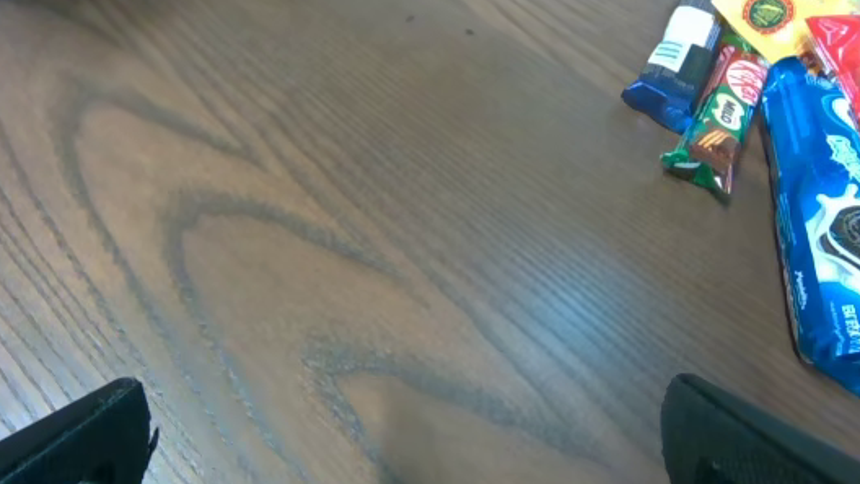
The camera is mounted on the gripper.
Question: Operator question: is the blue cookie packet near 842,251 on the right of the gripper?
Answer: yep

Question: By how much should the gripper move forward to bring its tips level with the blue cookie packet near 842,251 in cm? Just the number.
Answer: 11.8

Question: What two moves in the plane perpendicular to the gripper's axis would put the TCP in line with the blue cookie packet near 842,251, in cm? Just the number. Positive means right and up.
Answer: [18.0, -2.7]

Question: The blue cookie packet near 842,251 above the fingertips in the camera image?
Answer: yep

